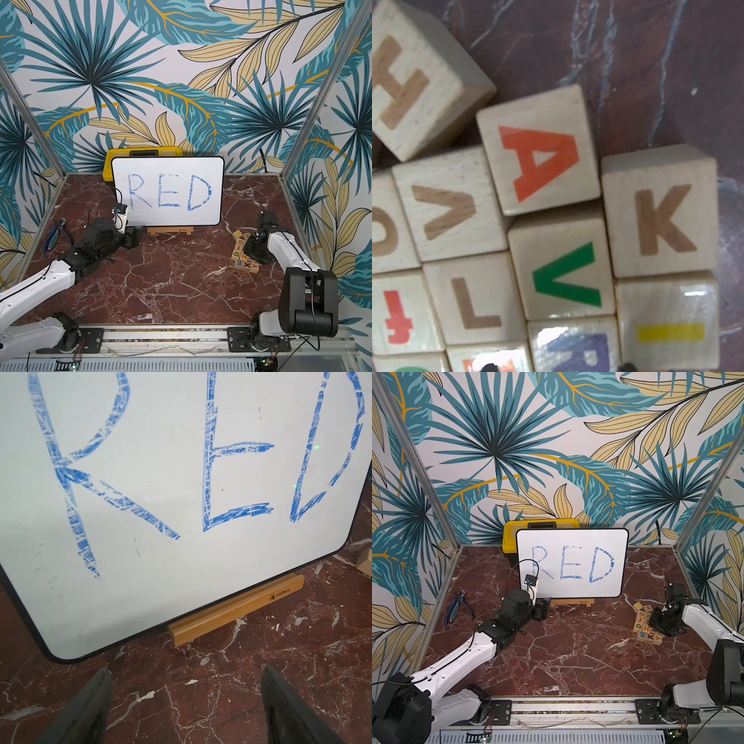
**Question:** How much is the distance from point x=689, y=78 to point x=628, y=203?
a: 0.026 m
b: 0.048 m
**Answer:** b

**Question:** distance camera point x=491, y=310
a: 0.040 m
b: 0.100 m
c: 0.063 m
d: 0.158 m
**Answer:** b

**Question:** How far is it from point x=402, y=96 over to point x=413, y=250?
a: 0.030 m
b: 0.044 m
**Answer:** b

